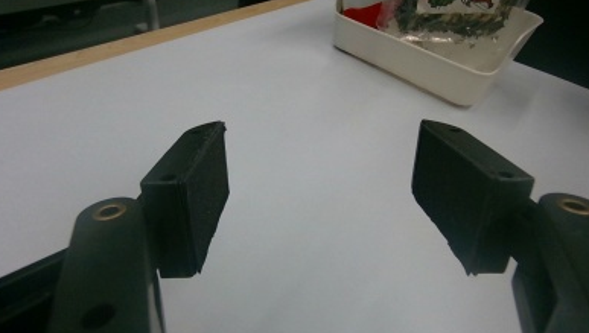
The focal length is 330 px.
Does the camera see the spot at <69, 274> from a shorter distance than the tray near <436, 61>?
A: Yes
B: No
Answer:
A: Yes
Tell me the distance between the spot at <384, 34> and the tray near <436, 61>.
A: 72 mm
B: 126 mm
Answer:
A: 72 mm
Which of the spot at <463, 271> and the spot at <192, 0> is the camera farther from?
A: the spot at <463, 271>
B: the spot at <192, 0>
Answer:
B: the spot at <192, 0>
